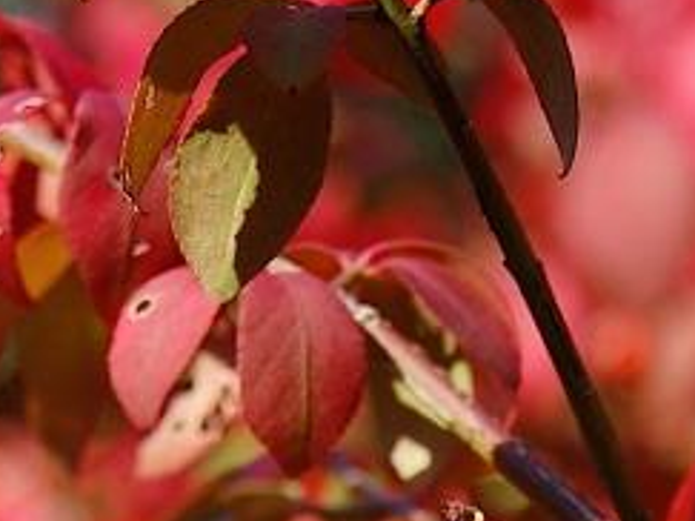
1. What is the depth value of the green leaf @ (247, 173) in cm?
31.6 cm
2. In this picture, how far from the camera is pixel (170, 113) in cm?
31.3 cm
3. Now find how far pixel (490, 342) is from the green leaf @ (247, 173). [cm]
4.9 cm
4. What distance separates pixel (170, 113) from pixel (1, 350) in cm?
8.8 cm
